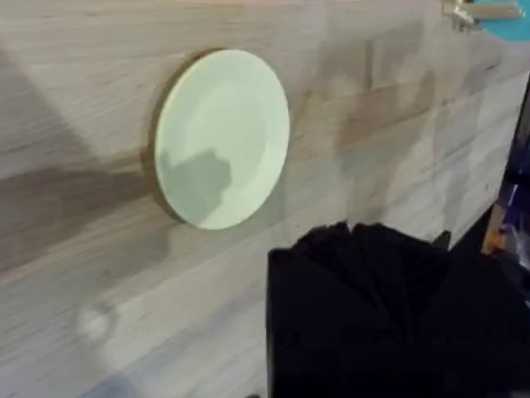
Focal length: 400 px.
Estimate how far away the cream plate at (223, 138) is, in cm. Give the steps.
Actual size ≈ 11.4 cm
Edges: (198, 227), (242, 50)
Size in pixels = sqrt((242 - 198)^2 + (227 - 50)^2) = 182 px
Distance = focal length * actual size / size in pixels = 400 * 11.4 / 182 = 25.1 cm
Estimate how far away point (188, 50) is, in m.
0.226
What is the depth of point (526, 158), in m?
1.309
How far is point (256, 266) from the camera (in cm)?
33.2
